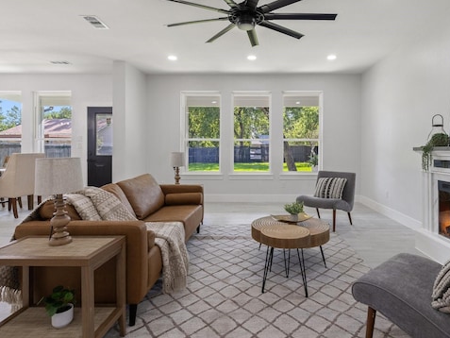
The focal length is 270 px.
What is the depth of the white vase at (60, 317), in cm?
150.7
